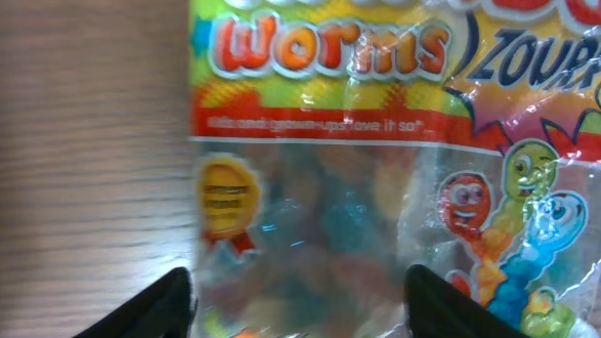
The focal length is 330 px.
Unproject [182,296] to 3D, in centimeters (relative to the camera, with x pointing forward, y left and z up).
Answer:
(9.0, 3.2, -3.5)

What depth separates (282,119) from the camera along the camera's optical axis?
92 mm

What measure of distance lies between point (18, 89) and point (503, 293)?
0.545 ft

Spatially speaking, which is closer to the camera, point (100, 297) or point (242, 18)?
point (242, 18)

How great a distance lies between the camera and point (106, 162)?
4.28 inches

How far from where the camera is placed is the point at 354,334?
96mm

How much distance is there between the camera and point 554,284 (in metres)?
0.104

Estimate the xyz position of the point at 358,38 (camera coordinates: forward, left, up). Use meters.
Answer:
(0.092, -0.016, 0.036)

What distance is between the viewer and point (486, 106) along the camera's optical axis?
0.314 feet

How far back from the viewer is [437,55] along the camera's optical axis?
0.093m

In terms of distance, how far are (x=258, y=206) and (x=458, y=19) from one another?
0.252ft

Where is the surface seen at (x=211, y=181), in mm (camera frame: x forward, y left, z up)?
(94, 25, -4)

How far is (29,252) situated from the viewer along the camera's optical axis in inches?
4.37

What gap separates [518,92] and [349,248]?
0.217 ft

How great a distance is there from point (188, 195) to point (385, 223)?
0.064 metres

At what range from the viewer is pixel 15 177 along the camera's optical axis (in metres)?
0.108

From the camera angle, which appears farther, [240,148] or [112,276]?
[112,276]

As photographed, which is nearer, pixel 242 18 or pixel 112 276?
pixel 242 18

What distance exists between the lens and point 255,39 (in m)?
0.090

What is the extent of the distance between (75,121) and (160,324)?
0.073m

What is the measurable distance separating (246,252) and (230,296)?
0.014 meters
